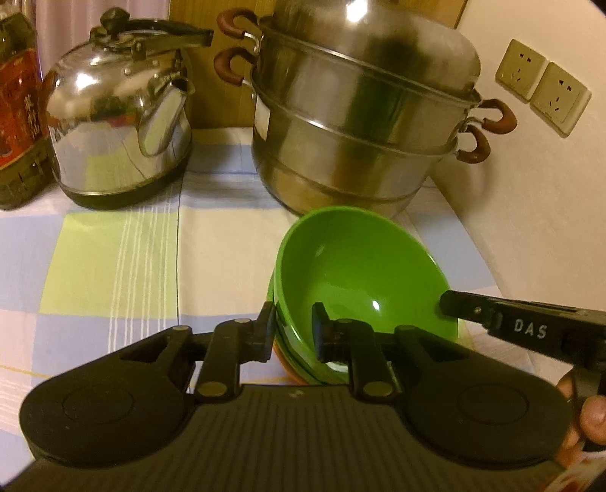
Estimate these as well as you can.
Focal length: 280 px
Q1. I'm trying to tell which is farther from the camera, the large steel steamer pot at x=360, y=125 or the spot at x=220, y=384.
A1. Farther: the large steel steamer pot at x=360, y=125

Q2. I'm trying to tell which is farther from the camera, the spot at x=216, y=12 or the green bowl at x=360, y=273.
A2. Farther: the spot at x=216, y=12

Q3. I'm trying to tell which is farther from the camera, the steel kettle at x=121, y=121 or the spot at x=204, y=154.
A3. Farther: the spot at x=204, y=154

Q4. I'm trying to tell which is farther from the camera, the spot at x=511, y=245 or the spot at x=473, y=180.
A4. Farther: the spot at x=473, y=180

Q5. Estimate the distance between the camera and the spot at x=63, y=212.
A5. Roughly 298 mm from the viewpoint.

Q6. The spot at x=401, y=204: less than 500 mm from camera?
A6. yep

